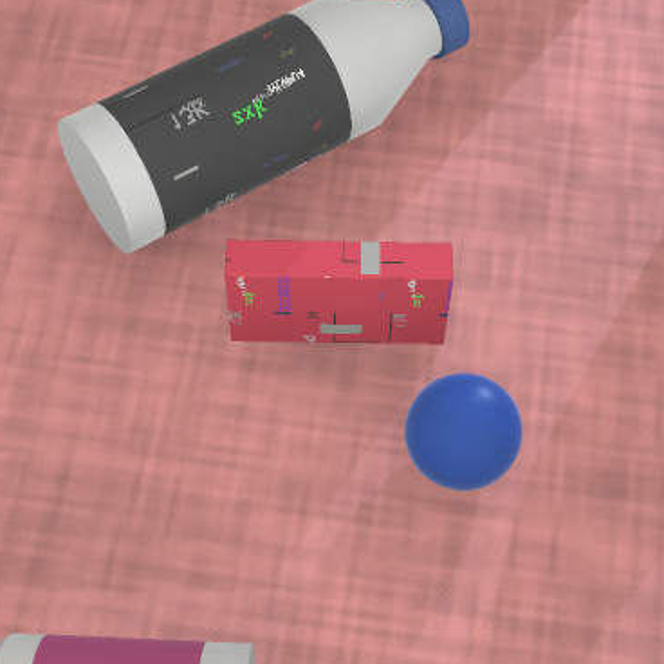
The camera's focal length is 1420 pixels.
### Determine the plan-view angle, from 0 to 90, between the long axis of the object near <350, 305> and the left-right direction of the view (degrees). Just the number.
1

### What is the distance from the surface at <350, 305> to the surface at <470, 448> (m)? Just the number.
0.076

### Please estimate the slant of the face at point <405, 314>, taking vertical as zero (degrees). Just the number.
0

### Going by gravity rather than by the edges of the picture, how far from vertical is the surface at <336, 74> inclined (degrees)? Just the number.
49

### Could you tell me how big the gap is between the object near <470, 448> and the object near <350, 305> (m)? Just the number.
0.028

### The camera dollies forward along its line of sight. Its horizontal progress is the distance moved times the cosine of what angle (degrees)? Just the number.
59

